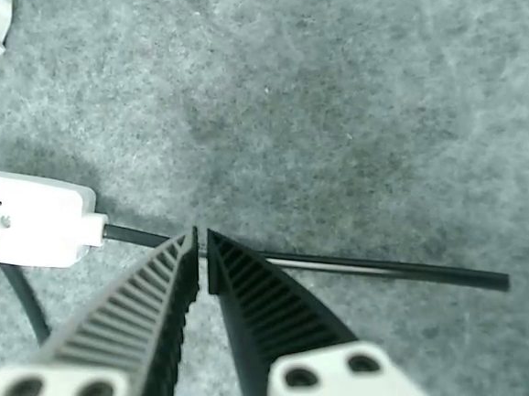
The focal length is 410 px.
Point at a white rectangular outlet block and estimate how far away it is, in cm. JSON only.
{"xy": [17, 218], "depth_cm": 14.3}
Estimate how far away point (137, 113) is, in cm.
15.4
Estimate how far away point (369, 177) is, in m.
0.137
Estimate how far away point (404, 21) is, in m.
0.133
